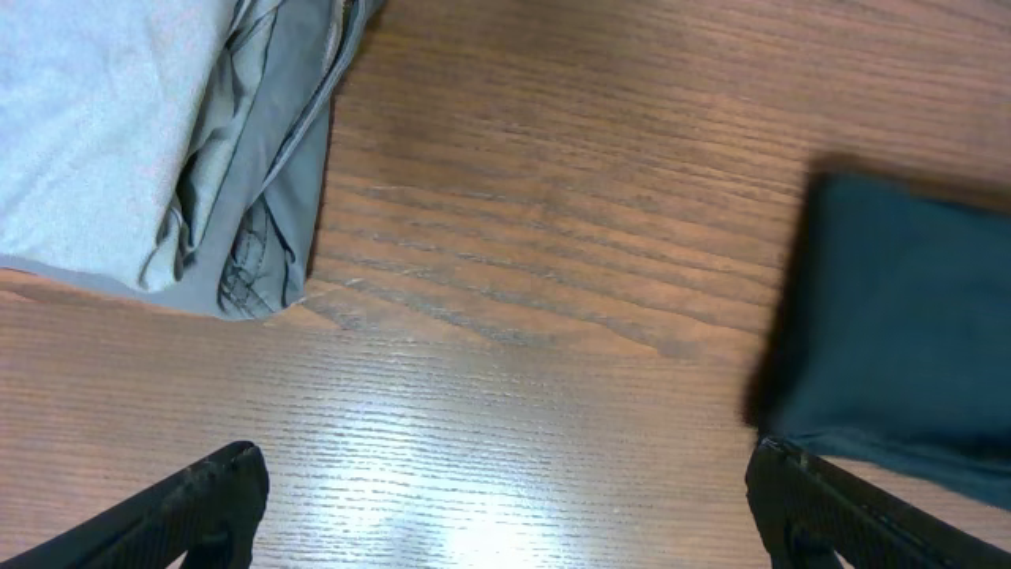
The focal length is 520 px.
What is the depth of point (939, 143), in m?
0.275
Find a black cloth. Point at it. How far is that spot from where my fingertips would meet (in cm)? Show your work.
Where the fingertips would meet: at (504, 466), depth ≈ 9.5 cm
Black cloth: at (890, 353), depth ≈ 27.2 cm
Forward = object depth - fingertip depth = 27.2 - 9.5 = 17.7 cm
Right of the fingertips ≈ 20.5 cm
Down from the fingertips ≈ 0.3 cm
Distance = √(forward² + right² + down²) = √(17.7² + 20.5² + 0.3²) = 27.1 cm
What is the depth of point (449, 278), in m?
0.249
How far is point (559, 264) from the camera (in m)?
0.255
